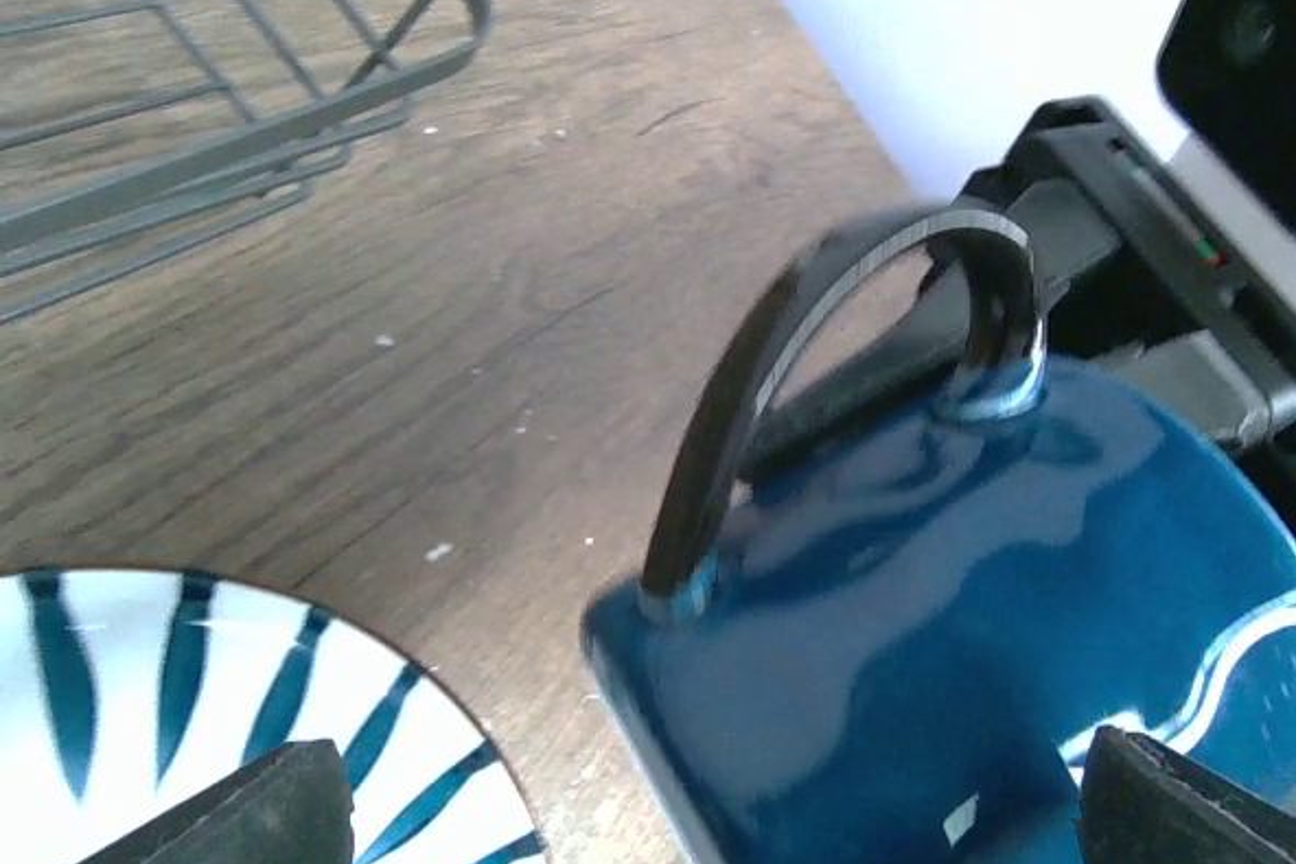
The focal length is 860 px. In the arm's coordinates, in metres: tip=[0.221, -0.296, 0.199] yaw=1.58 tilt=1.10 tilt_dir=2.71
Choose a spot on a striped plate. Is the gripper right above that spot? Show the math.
Striped plate: at (147, 681)
Going straight down, the gripper lands at: (684, 793)
Offset right in the image: about -0.042 m
Offset up in the image: about 0.035 m
Image right, in the arm's axes = (cos(yaw), sin(yaw)) = (cos(1.58), sin(1.58)) = (-0.009, 1.000)
Image up, in the arm's axes = (-sin(yaw), cos(yaw)) = (-1.000, -0.009)
Move = offset right * image right + offset up * image up = -0.042 * (-0.009, 1.000) + 0.035 * (-1.000, -0.009) = (-0.035, -0.042) m
Target = tip + move = (0.221, -0.296) + (-0.035, -0.042) = (0.186, -0.338) m
Distance to move = sqrt((-0.035)^2 + (-0.042)^2) = 0.055 m
Lined up (within 0.02 m)? 0.055 >= 0.02, so no
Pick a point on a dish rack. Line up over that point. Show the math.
Dish rack: at (171, 117)
Going straight down, the gripper lands at: (684, 793)
Offset right in the image: about -0.081 m
Offset up in the image: about 0.225 m
Image right, in the arm's axes = (cos(yaw), sin(yaw)) = (cos(1.58), sin(1.58)) = (-0.009, 1.000)
Image up, in the arm's axes = (-sin(yaw), cos(yaw)) = (-1.000, -0.009)
Move = offset right * image right + offset up * image up = -0.081 * (-0.009, 1.000) + 0.225 * (-1.000, -0.009) = (-0.224, -0.083) m
Target = tip + move = (0.221, -0.296) + (-0.224, -0.083) = (-0.003, -0.379) m
Distance to move = sqrt((-0.224)^2 + (-0.083)^2) = 0.239 m
Lined up before the move (within 0.02 m)? 0.239 >= 0.02, so no
